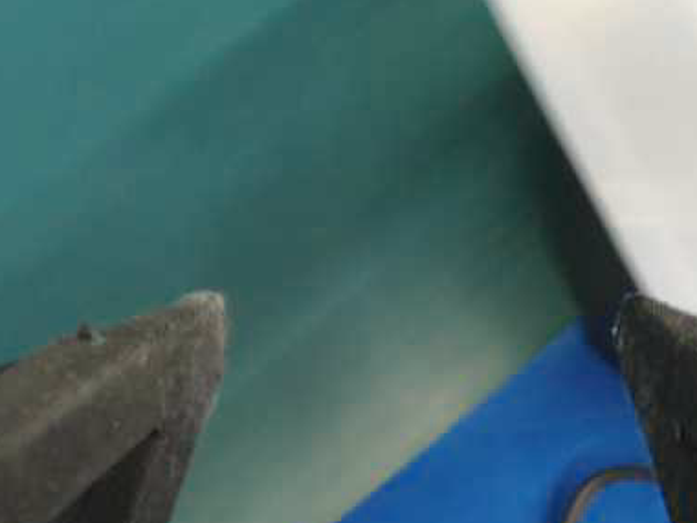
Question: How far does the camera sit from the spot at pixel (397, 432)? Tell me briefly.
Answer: Depth: 295 millimetres.

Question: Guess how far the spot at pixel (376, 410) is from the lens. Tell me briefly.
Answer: About 293 millimetres.

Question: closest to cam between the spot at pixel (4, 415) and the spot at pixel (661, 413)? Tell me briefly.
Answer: That's the spot at pixel (4, 415).

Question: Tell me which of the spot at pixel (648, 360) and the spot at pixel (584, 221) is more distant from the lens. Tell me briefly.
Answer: The spot at pixel (584, 221).

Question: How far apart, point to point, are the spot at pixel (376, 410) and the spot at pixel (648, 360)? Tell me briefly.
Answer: roughly 150 millimetres

